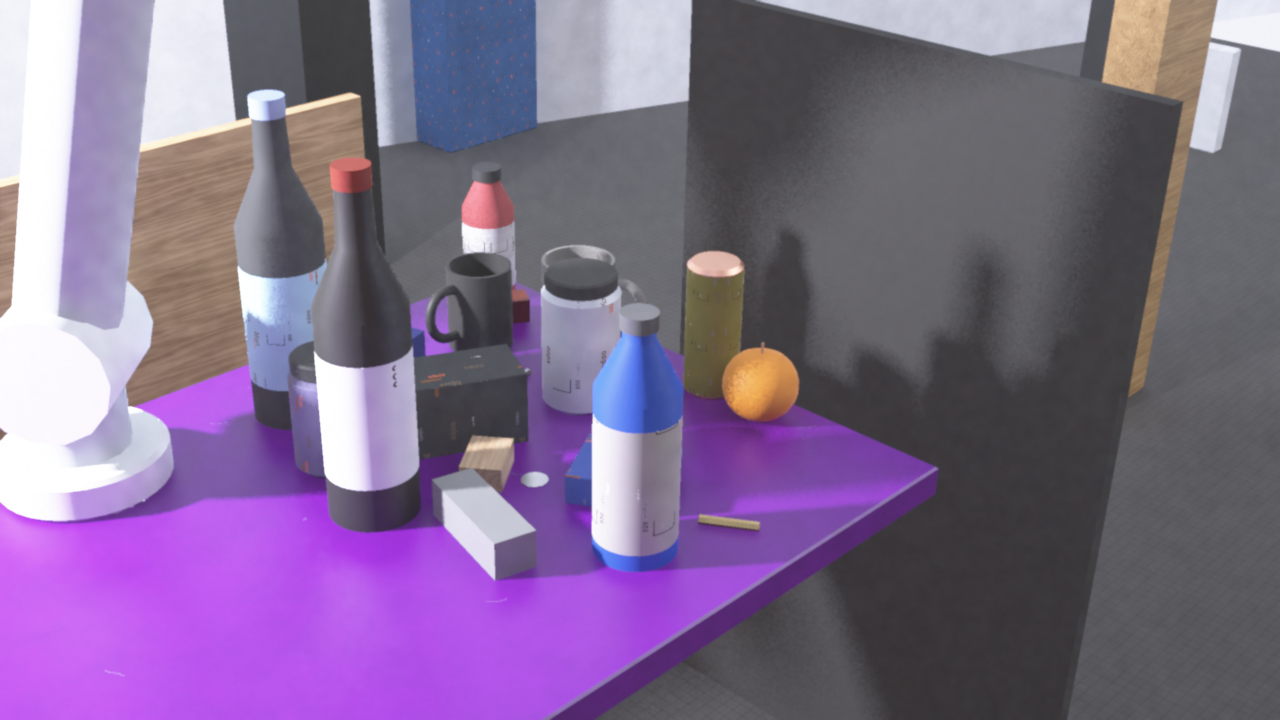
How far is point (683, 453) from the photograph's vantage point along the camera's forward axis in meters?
1.346

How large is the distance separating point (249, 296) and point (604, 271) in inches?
12.36

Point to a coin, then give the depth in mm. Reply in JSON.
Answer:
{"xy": [534, 480], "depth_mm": 1297}

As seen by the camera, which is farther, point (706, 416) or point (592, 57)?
point (592, 57)

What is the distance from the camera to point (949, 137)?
160.6 cm

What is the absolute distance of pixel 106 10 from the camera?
1.072 meters

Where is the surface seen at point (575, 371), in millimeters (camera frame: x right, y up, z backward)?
(-59, -10, -1376)

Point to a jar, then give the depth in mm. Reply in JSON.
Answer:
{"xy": [577, 330], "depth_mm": 1357}

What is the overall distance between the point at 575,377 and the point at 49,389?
0.448 metres

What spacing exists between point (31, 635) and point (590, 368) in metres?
0.521

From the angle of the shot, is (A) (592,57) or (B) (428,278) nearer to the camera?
(B) (428,278)

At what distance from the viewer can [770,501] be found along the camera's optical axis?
1.278 meters

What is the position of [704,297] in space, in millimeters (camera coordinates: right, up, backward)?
(59, 57, -1385)

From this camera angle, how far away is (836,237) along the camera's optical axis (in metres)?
1.759

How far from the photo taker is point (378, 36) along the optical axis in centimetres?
409.5

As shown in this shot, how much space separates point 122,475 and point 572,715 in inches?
17.51

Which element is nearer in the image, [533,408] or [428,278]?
[533,408]

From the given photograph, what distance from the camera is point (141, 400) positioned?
1702mm

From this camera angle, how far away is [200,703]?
1.035 meters
